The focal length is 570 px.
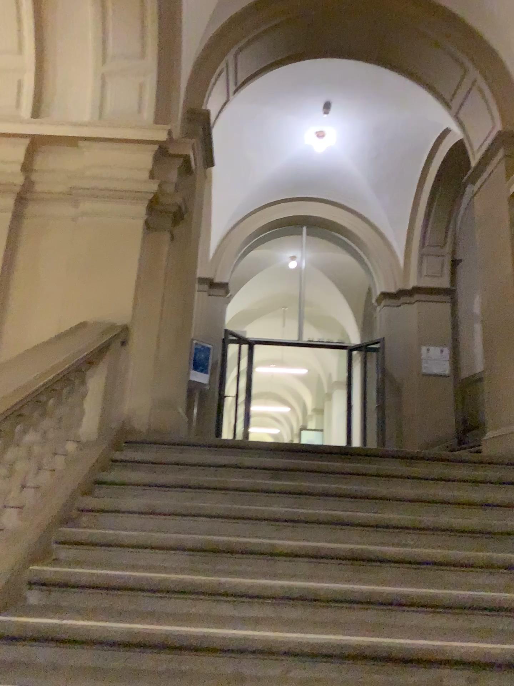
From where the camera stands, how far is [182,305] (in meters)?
5.00

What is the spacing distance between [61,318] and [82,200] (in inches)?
39.5

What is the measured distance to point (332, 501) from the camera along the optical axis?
3523 millimetres

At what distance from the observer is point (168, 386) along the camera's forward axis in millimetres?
4883

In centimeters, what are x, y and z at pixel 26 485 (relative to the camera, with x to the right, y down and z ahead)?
(-118, 73, 290)

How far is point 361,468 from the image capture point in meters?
3.96

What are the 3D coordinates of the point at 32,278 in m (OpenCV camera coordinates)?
(-1.85, -0.51, 4.67)

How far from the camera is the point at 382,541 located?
3121 mm

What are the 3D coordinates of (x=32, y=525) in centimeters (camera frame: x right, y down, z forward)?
(-114, 93, 287)

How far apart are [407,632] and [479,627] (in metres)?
0.34

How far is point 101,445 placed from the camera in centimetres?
401

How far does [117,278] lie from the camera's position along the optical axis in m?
4.57

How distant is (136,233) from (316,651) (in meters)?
3.39

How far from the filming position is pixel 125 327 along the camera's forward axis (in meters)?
4.47

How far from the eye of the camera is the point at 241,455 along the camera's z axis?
13.5ft
